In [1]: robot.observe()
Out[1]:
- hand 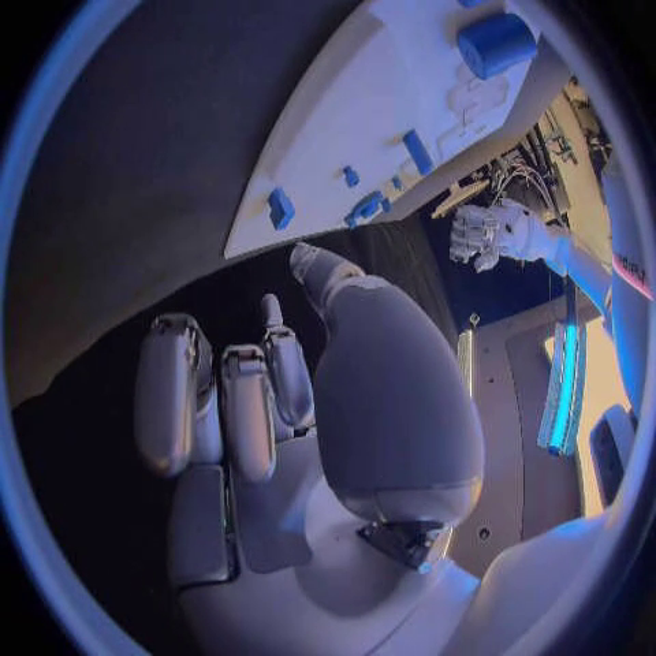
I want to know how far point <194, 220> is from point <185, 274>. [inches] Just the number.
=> 3.0
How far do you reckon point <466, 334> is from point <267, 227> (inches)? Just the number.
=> 120.4
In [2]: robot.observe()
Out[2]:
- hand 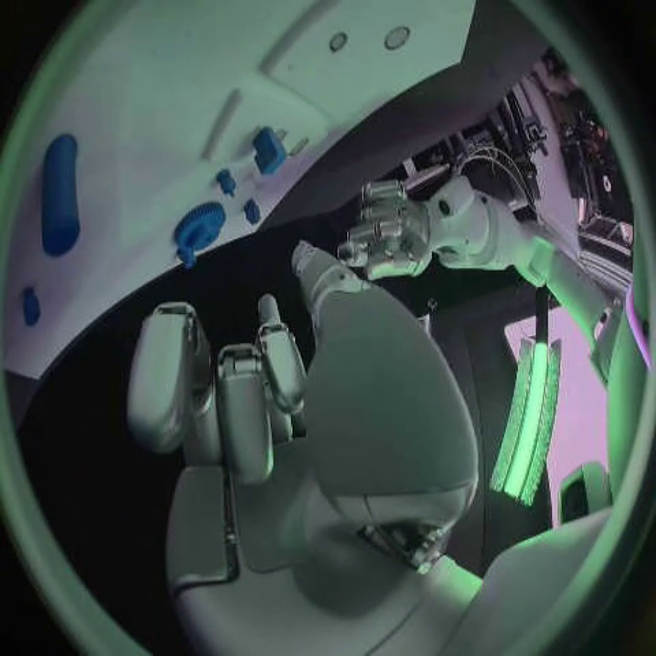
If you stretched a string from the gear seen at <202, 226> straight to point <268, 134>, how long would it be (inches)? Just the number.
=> 4.0
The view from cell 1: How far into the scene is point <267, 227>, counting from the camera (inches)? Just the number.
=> 7.8
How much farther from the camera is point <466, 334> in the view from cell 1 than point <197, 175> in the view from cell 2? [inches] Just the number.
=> 85.7
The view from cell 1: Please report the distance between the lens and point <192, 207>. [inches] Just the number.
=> 4.3
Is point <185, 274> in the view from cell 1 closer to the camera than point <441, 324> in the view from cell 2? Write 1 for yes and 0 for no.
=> 1
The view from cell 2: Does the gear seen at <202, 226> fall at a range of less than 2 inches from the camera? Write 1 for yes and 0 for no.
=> 0
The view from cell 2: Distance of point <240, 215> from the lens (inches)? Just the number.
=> 9.0
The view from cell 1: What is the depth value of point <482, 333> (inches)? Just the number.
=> 80.3
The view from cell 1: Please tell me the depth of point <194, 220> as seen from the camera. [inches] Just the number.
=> 4.8
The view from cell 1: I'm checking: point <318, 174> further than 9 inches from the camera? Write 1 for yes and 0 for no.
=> 0
